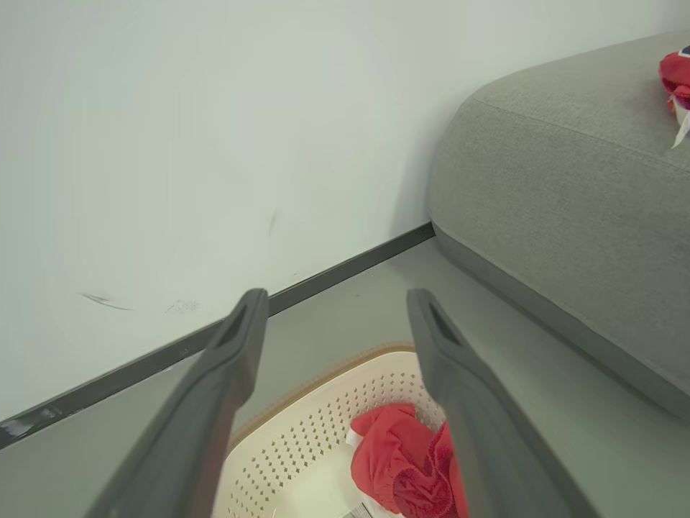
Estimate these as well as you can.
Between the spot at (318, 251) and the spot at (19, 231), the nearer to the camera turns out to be the spot at (19, 231).
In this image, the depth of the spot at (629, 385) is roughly 52.1 centimeters.
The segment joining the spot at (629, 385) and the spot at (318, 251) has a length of 53.2 centimeters.
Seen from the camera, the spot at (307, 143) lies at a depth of 50.3 centimeters.
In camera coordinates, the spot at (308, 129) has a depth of 49.0 centimeters.
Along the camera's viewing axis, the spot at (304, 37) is 41.6 centimeters out.
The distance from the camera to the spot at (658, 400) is 46.4 centimeters.
